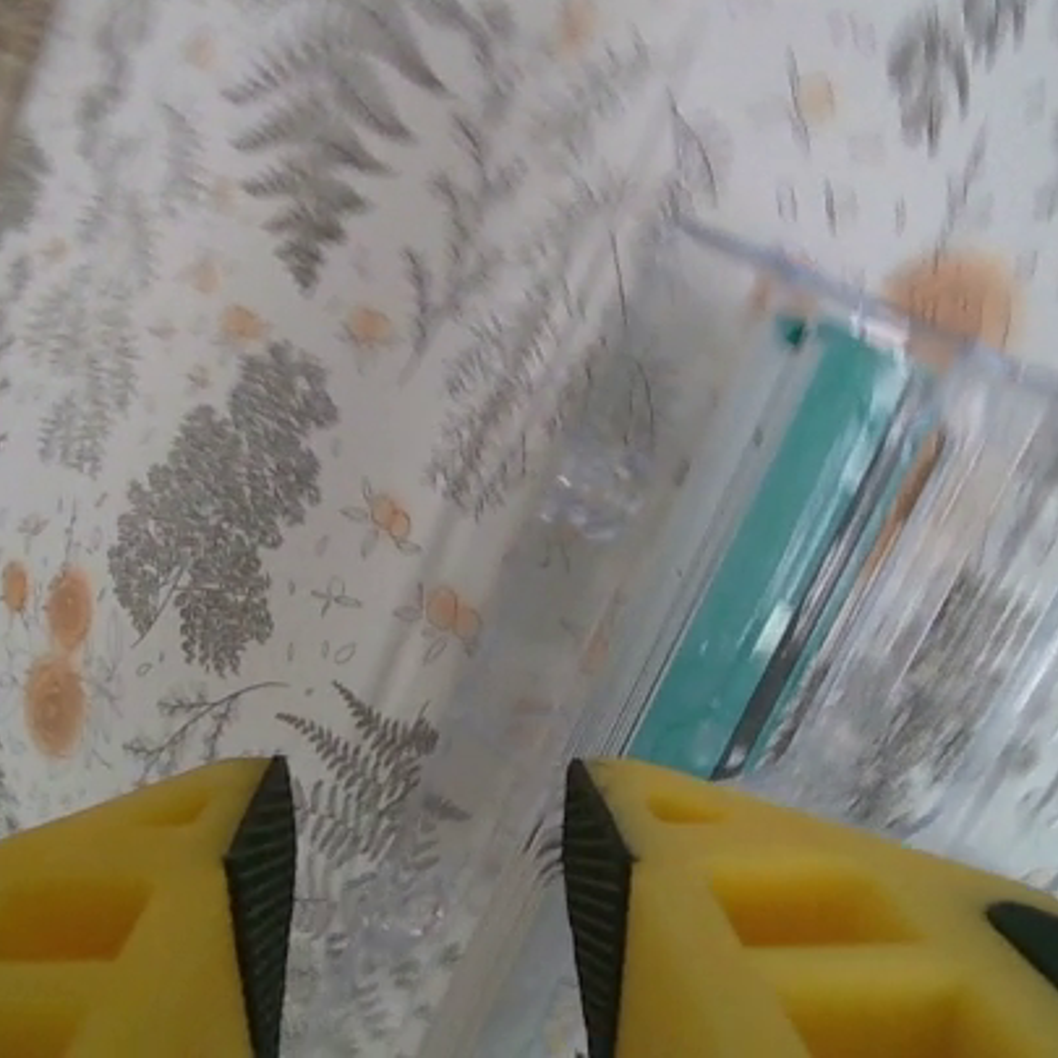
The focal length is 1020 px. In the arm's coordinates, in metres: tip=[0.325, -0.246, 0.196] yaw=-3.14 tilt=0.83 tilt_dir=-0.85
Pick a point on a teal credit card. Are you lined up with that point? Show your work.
Teal credit card: at (808, 529)
Spot straight below the gripper: (758, 697)
Error right in the image ≈ 0.011 m
Error up in the image ≈ 0.027 m
Image right, in the arm's axes = (cos(yaw), sin(yaw)) = (cos(-3.14), sin(-3.14)) = (-1.000, -0.002)
Image up, in the arm's axes = (-sin(yaw), cos(yaw)) = (0.002, -1.000)
Move = error right · image right + error up · image up = 0.011 · (-1.000, -0.002) + 0.027 · (0.002, -1.000) = (-0.011, -0.027) m
Target = tip + move = (0.325, -0.246) + (-0.011, -0.027) = (0.314, -0.273) m
Length of the move = √((-0.011)² + (-0.027)²) = 0.029 m
Lined up (within 0.02 m)? 0.029 ≥ 0.02, so no
